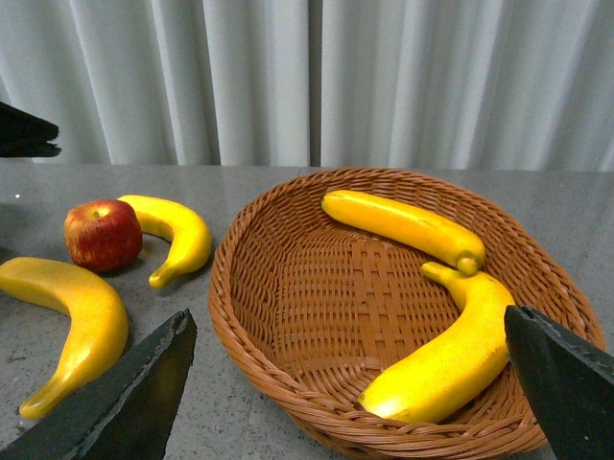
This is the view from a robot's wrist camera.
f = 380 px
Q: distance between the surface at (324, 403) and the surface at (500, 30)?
Roughly 57.6 centimetres in a straight line.
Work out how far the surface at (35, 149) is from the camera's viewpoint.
The depth is 25.0 centimetres.
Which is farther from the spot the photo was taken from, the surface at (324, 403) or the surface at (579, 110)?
It would be the surface at (579, 110).
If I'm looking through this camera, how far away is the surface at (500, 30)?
Roughly 53.4 centimetres.
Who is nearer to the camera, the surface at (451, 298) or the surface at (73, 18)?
The surface at (451, 298), I think.
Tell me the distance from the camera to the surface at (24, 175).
Roughly 62.0 centimetres.
